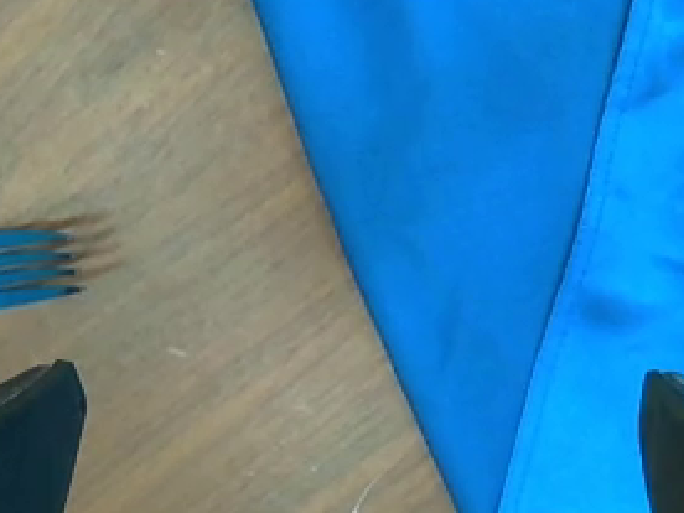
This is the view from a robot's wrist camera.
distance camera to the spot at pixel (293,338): 30.4 centimeters
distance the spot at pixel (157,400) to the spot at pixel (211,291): 4.0 centimeters
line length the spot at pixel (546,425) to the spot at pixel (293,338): 8.5 centimeters
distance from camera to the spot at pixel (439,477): 31.4 centimeters
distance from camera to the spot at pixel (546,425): 30.7 centimeters
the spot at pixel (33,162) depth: 29.2 centimeters
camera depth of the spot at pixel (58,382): 14.3 centimeters
